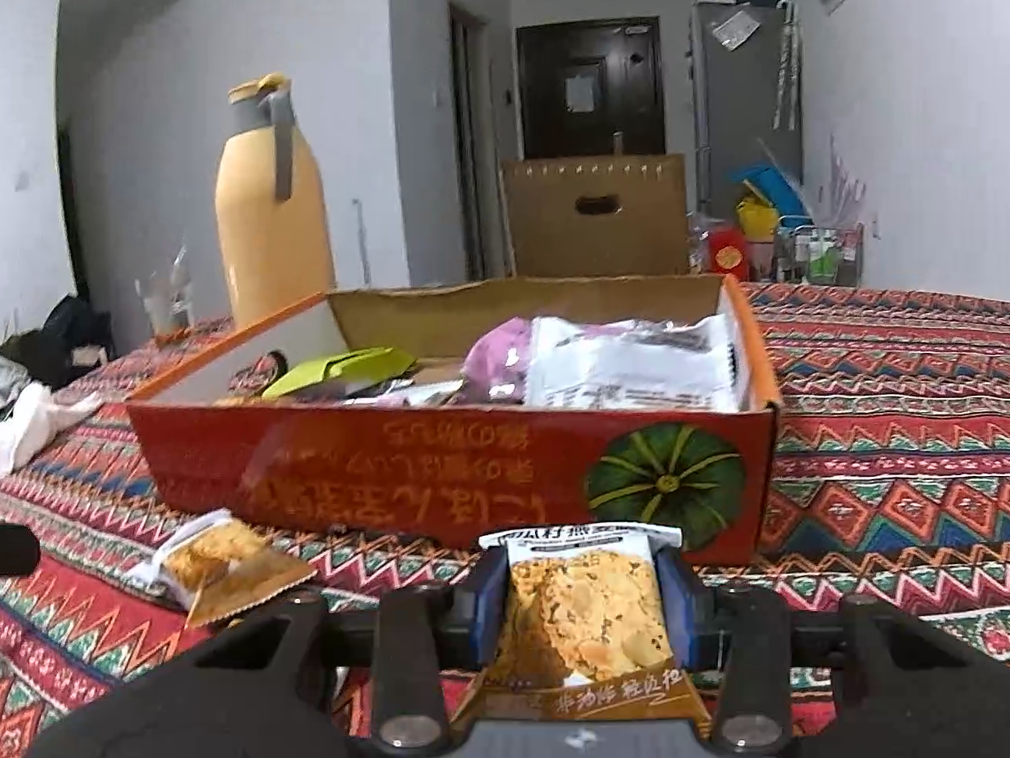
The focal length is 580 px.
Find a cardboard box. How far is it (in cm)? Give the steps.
Position in the image: (579, 215)
Opposite edges: (508, 219), (686, 214)
Size in the image = sqrt((686 - 508)^2 + (219 - 214)^2) = 178 px
Real size ≈ 36.4 cm
Distance from the camera = focal length * real size / size in the image = 580 * 36.4 / 178 = 118.6 cm
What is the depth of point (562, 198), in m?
1.121
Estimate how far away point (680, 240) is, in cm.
114.2
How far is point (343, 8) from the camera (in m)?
2.116
